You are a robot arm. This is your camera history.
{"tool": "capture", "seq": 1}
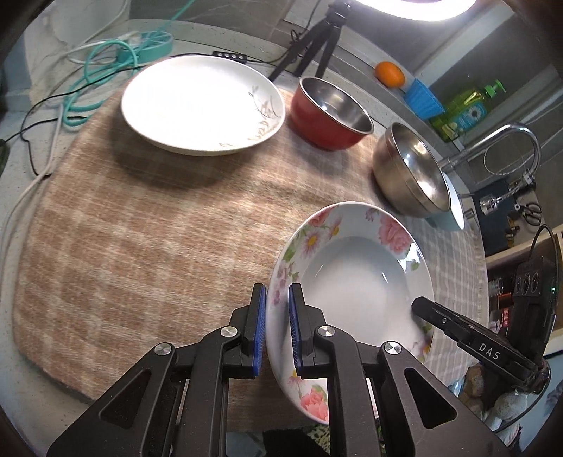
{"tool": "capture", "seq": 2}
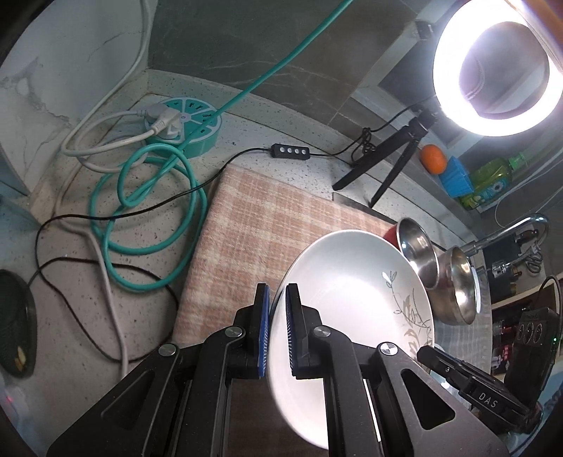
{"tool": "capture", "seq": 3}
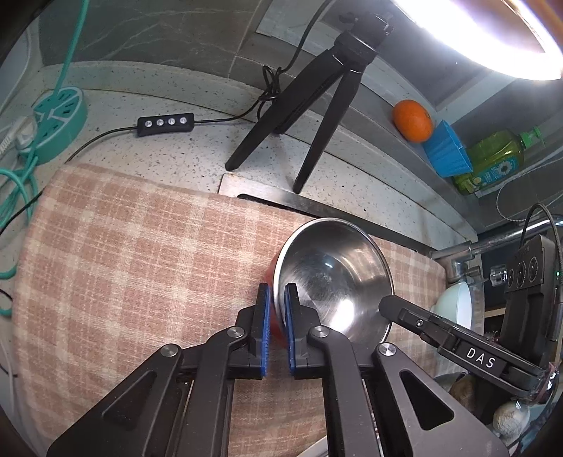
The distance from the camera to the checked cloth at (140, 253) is 0.141 metres.
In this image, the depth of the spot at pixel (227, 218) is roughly 0.182 metres.
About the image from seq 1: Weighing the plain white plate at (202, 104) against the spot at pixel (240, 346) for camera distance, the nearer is the spot at pixel (240, 346).
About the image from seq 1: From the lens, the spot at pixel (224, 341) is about 0.073 metres away.
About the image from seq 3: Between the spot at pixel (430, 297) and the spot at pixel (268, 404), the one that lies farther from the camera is the spot at pixel (430, 297).
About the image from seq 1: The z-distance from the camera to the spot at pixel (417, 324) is 0.167 metres.
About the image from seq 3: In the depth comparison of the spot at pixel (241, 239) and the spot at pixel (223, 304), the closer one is the spot at pixel (223, 304).
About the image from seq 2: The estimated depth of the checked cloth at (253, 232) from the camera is 0.226 metres.
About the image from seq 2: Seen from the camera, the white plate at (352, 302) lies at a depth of 0.175 metres.
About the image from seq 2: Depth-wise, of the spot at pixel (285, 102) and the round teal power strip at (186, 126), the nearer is the round teal power strip at (186, 126).
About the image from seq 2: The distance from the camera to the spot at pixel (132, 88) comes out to 0.235 metres.
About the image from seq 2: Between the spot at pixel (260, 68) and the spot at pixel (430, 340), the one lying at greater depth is the spot at pixel (260, 68).
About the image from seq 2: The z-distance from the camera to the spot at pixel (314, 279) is 0.161 metres.
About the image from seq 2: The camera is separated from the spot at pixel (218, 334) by 0.077 metres.
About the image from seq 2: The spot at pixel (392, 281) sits 0.188 metres from the camera.
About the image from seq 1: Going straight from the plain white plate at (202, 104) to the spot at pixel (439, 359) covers 0.520 metres.
